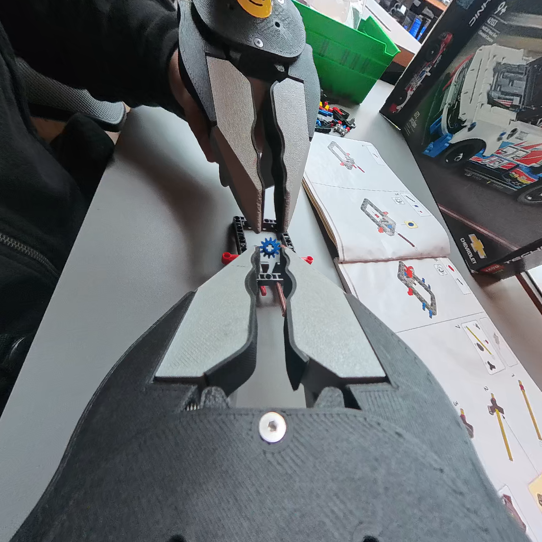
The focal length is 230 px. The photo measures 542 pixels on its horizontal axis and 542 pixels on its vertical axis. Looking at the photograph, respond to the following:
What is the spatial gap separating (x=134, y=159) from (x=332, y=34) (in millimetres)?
432

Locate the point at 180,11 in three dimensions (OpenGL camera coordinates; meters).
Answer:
(-0.050, 0.145, -0.126)

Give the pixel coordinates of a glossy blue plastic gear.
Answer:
[269, 247]

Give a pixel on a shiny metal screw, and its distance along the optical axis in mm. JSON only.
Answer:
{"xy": [272, 426], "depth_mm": 52}

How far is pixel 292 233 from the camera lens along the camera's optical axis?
0.850 ft

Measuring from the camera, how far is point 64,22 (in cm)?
20.4

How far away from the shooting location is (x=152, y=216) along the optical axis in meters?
0.214

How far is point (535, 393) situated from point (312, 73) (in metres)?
0.381

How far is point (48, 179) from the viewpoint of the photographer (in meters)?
0.185

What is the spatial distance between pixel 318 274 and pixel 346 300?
2.1 centimetres

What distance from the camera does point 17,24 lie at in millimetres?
206

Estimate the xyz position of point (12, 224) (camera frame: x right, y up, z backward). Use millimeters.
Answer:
(-179, 32, -158)

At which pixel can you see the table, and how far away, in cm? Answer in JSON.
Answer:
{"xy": [146, 264], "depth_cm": 19.1}

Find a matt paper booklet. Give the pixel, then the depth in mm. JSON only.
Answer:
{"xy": [381, 220], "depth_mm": 313}

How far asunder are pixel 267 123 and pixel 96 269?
166 mm

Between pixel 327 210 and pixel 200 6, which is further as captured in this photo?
pixel 327 210

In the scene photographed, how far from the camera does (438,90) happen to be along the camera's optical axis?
1.440 ft

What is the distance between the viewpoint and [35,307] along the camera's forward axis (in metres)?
0.166

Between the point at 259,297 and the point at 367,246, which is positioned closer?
the point at 259,297

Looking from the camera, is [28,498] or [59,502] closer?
[59,502]

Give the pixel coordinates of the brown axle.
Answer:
[281,296]

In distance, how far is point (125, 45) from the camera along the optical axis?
20.4 centimetres

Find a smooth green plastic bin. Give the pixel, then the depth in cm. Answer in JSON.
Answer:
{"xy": [346, 58], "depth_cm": 44.1}
